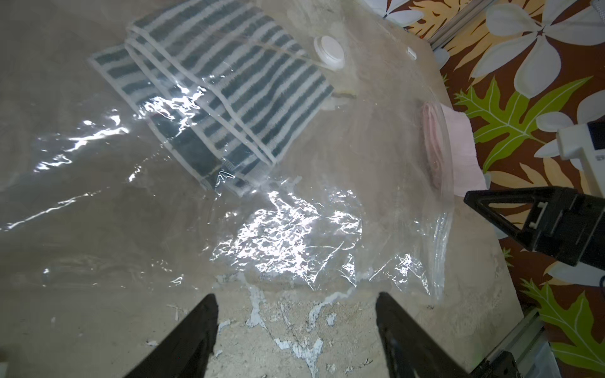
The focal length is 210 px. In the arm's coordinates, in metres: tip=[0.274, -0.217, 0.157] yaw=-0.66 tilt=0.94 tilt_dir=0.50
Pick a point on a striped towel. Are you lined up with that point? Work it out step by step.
Striped towel: pixel (225, 85)
Going straight down, the gripper lands at: (232, 286)
Error right in the picture ~ -0.038 m
Error up in the picture ~ 0.187 m
Picture right, in the arm's axes = (cos(yaw), sin(yaw)) = (cos(-0.66), sin(-0.66)) = (0.790, -0.613)
Picture up, in the arm's axes = (-sin(yaw), cos(yaw)) = (0.613, 0.790)
Move = error right * picture right + error up * picture up = -0.038 * (0.790, -0.613) + 0.187 * (0.613, 0.790) = (0.085, 0.171) m
Target = tip + move = (0.274, -0.217) + (0.085, 0.171) = (0.359, -0.046) m
Distance to move = sqrt(0.085**2 + 0.171**2) = 0.191 m
Lined up (within 0.02 m)? 0.191 >= 0.02, so no
